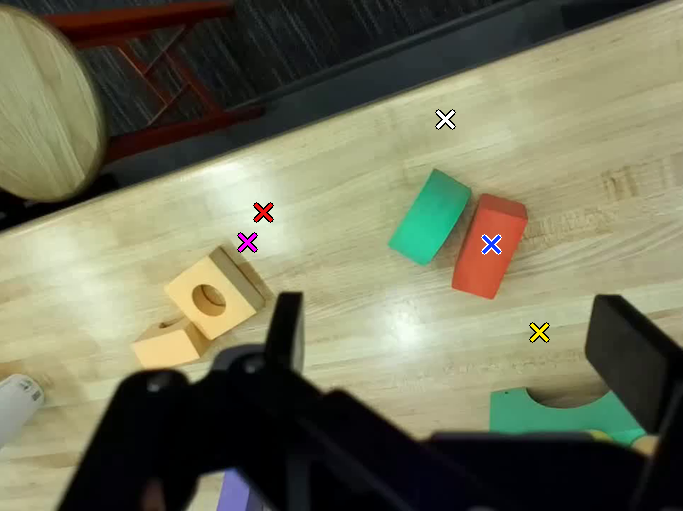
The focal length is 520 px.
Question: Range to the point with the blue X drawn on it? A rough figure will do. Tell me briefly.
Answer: About 411 mm.

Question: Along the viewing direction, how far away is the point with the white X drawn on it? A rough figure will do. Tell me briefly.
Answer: 417 mm.

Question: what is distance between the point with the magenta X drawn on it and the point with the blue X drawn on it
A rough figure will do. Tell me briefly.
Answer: Close to 237 mm.

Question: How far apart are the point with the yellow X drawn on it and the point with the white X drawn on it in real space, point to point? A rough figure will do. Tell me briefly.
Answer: About 214 mm.

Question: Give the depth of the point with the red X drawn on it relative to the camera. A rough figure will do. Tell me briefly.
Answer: It's roughly 498 mm from the lens.

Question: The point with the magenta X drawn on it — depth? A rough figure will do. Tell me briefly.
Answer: The camera is 517 mm from the point with the magenta X drawn on it.

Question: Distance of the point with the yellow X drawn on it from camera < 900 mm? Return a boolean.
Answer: true

